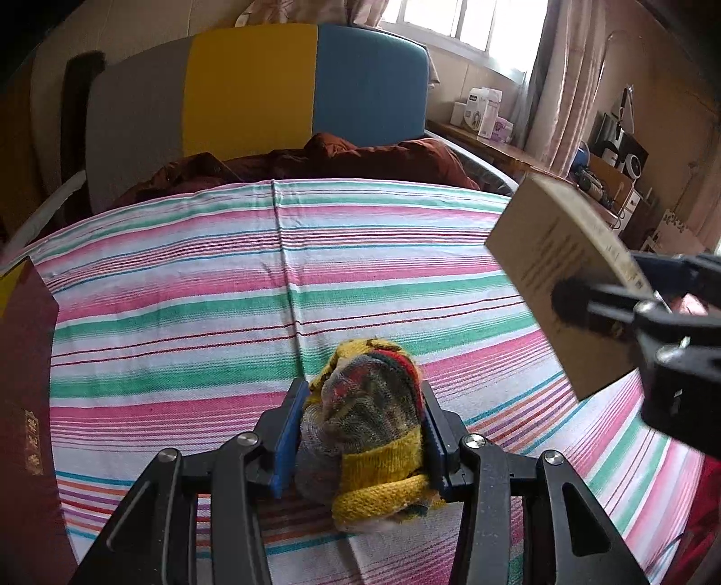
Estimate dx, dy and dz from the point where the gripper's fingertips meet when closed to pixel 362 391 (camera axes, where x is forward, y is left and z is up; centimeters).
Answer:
(-5.3, -0.1, 1.3)

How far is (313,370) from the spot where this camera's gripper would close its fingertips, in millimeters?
23

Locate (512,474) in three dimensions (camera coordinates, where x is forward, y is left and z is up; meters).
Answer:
(0.062, -0.045, -0.046)

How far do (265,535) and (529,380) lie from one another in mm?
167

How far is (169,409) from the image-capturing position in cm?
10.2

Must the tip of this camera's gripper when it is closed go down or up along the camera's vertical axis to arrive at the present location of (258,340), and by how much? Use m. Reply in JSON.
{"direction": "up", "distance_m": 0.021}

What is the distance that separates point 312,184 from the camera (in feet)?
0.933

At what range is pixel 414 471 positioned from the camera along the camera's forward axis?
0.074 m

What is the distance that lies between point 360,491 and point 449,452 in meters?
0.028

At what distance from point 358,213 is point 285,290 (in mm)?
125

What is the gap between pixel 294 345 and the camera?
0.140 m

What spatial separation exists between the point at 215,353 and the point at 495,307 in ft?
0.620

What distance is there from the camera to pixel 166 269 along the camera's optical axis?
163mm

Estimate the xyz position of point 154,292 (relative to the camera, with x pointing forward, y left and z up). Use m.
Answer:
(0.147, 0.136, 0.015)

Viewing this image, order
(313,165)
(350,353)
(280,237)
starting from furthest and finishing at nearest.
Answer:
(313,165) → (280,237) → (350,353)

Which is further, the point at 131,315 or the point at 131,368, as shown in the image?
the point at 131,315

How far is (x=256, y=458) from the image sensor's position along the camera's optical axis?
6.8cm

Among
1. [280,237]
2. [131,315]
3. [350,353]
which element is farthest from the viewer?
[280,237]

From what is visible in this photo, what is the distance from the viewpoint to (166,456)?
0.194 feet

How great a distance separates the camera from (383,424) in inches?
2.92

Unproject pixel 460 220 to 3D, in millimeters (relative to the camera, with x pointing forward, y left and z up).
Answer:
(284, -115, 107)

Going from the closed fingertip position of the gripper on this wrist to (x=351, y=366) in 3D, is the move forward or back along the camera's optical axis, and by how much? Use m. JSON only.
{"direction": "back", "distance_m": 0.048}

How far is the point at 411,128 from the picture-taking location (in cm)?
72.6

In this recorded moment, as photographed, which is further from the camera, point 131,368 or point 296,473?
point 131,368

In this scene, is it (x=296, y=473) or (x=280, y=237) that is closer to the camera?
(x=296, y=473)

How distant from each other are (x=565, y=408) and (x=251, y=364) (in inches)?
7.53

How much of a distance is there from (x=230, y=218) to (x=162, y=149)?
660 mm
